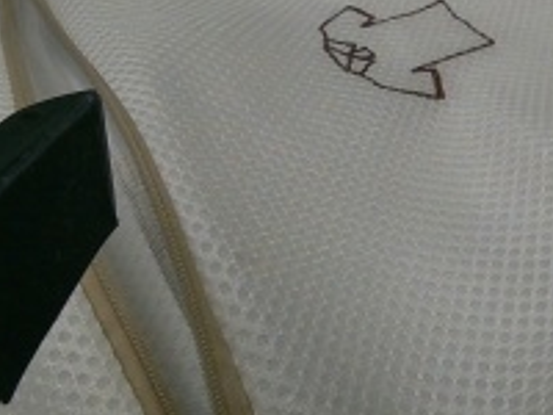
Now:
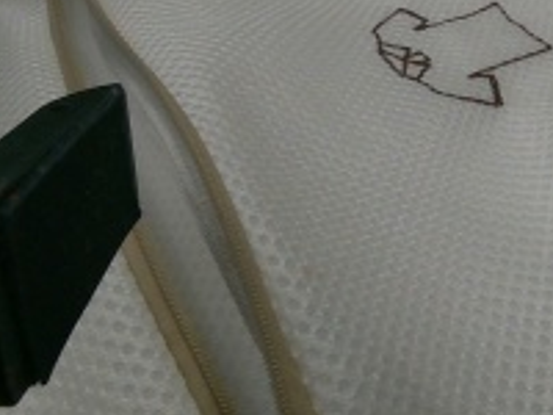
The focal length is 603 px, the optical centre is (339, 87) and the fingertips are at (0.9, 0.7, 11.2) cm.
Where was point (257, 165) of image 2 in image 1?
[195, 156]
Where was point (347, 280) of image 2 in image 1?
[281, 266]
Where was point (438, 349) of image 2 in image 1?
[369, 330]
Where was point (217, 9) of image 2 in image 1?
[164, 7]
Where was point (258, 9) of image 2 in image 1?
[206, 7]
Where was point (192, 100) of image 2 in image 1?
[132, 95]
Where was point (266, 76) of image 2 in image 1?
[209, 71]
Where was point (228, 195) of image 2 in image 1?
[164, 185]
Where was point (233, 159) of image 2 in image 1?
[171, 150]
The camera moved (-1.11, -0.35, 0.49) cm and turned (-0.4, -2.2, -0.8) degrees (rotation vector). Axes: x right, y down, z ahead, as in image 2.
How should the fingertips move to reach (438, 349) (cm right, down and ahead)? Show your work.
Same point in image 1: (369, 330)
Lens distortion: small
Without the rotation = (369, 330) rotated by (0.4, 2.2, 0.8) degrees = (389, 326)
Shift in x = 389 - 438 = -49 px
Pixels from centre = 389 - 339 = 50 px
Depth = (focal length * move right - pixels from centre * move ahead) / shift = (603 * (-1.11) - 50 * 0.49) / (-49) = (-669.33 - 24.5) / (-49) = -693.83 / (-49) = 14.2 cm
Right of the camera = (x - centre x) * depth / focal length = (438 - 339) * 14.2 / 603 = 2.3 cm
Down from the camera = (y - centre y) * depth / focal length = (349 - 87) * 14.2 / 603 = 6.2 cm
From the fingertips = (right, down, depth) - fingertips = (2.3, 6.2, 14.2) - (0.9, 0.7, 11.2) = (1.4, 5.5, 3.0) cm
Between the fingers? no
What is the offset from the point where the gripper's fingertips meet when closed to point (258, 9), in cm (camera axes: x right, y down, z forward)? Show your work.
Same point in image 1: (206, 7)
Lens distortion: small
Without the rotation = (206, 7) rotated by (0.4, 2.2, 0.8) degrees = (231, 2)
Shift in x = 231 - 258 = -27 px
Pixels from centre = 231 - 339 = -108 px
Depth = (focal length * move right - pixels from centre * move ahead) / shift = (603 * (-1.11) - (-108) * 0.49) / (-27) = (-669.33 - (-52.92)) / (-27) = -616.41 / (-27) = 22.8 cm
Right of the camera = (x - centre x) * depth / focal length = (258 - 339) * 22.8 / 603 = -3.1 cm
Down from the camera = (y - centre y) * depth / focal length = (9 - 87) * 22.8 / 603 = -2.9 cm
From the fingertips = (right, down, depth) - fingertips = (-3.1, -2.9, 22.8) - (0.9, 0.7, 11.2) = (-4.0, -3.6, 11.6) cm
Between the fingers? no
